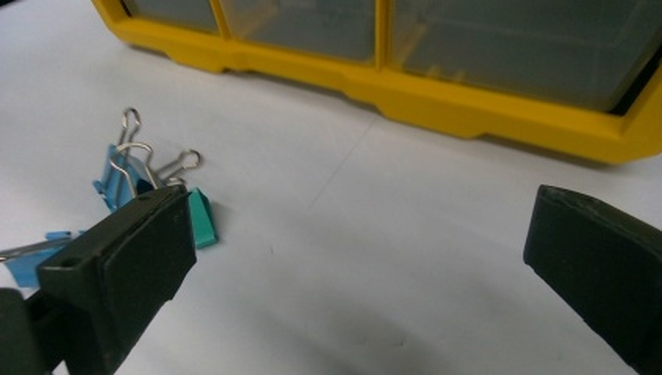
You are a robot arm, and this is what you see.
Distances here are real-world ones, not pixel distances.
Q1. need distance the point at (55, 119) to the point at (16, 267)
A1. ~15.6 cm

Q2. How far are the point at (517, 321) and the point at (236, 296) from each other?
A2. Close to 11.3 cm.

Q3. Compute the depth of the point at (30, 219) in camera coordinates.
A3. About 18.4 cm from the camera.

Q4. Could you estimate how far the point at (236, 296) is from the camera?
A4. 14.6 cm or so.

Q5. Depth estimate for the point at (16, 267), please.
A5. Roughly 13.7 cm.

